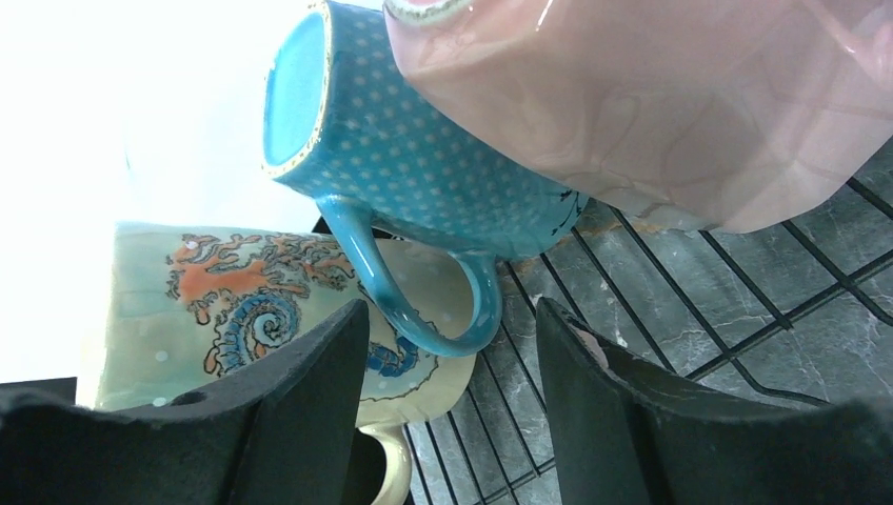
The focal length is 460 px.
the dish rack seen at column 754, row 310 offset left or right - Right by 104 millimetres.
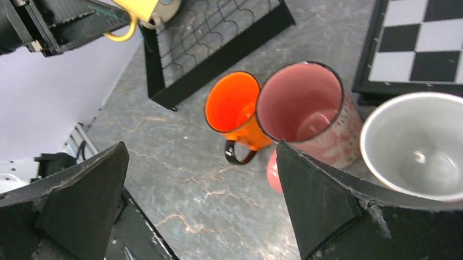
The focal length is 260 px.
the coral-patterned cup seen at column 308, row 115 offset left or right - Right by 134 millimetres.
